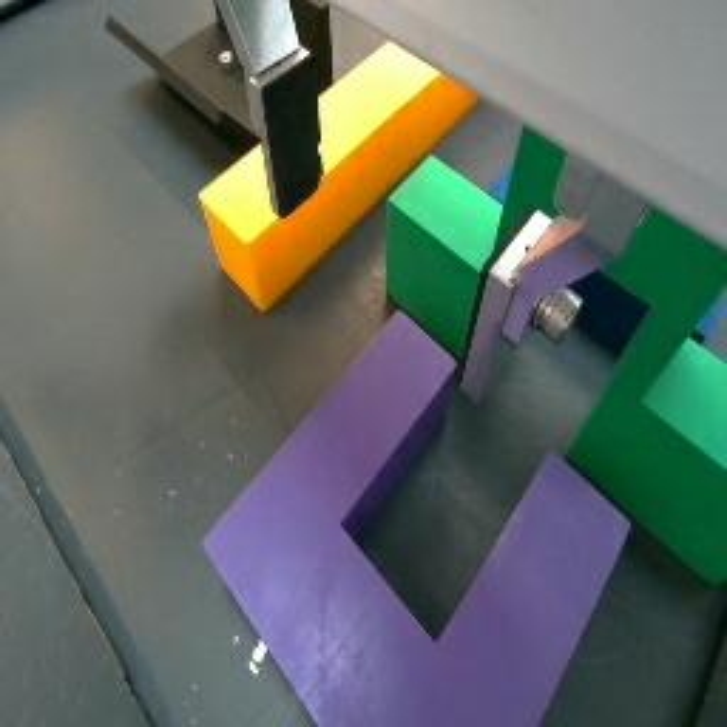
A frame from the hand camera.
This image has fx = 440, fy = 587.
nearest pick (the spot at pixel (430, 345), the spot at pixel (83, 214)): the spot at pixel (430, 345)
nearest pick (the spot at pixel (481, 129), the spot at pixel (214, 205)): the spot at pixel (214, 205)
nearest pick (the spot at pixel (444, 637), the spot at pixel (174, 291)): the spot at pixel (444, 637)
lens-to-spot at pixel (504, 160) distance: 26.7 centimetres
